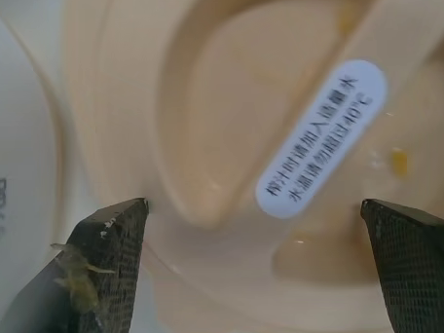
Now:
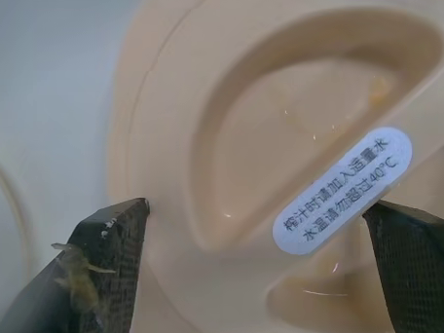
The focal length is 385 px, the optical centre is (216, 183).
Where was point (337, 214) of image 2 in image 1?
moved
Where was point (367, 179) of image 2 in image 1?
moved
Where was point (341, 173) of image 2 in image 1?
moved
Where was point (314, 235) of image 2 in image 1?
moved
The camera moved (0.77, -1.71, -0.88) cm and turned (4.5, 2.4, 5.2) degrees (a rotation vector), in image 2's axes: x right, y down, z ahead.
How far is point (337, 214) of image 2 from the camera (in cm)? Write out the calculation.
Match in image 1: it moved, so can't triangulate
Estimated depth ≈ 8.5 cm
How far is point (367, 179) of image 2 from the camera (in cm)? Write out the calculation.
Match in image 1: it moved, so can't triangulate
Estimated depth ≈ 8.3 cm
